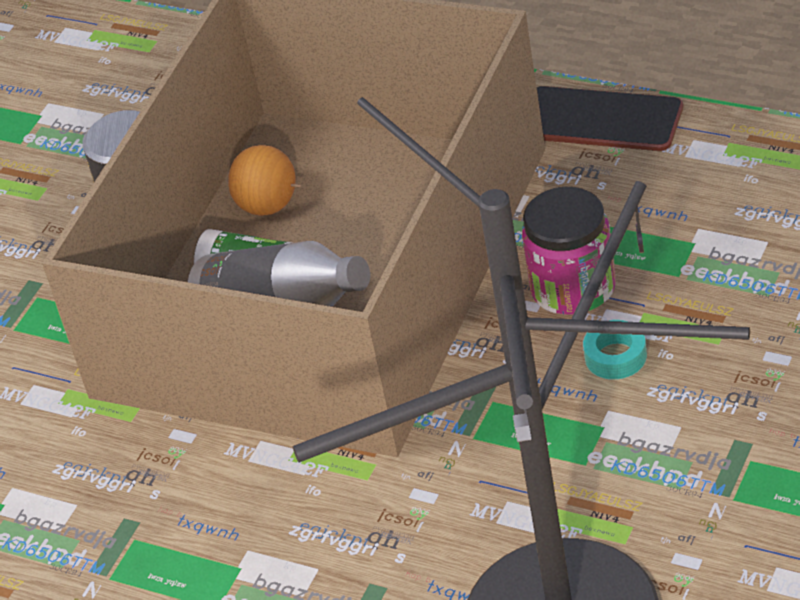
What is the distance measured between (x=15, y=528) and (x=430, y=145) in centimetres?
56.6

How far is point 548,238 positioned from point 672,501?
0.26m

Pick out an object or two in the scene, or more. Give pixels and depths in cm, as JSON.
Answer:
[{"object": "bottle", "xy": [284, 272], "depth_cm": 211.7}]

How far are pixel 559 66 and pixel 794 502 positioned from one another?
6.497ft

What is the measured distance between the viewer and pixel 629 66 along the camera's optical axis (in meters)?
3.89

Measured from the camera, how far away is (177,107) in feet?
7.45

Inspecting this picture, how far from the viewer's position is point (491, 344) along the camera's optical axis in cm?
218.4

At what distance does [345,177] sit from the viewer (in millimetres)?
2366

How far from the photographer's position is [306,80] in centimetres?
239.7

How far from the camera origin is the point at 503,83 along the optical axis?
2211 millimetres

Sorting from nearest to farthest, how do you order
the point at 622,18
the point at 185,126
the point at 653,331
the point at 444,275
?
the point at 653,331 < the point at 444,275 < the point at 185,126 < the point at 622,18

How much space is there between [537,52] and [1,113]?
5.161 feet

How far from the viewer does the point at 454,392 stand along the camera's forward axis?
1.73m

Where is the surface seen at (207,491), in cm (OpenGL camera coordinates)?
(-16.5, -16.4, -211.0)

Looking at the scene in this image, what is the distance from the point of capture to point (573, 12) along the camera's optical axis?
4.00 meters

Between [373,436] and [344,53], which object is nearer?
[373,436]

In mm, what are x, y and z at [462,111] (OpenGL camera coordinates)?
(60, 180, -2350)

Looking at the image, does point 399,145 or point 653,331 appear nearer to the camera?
point 653,331
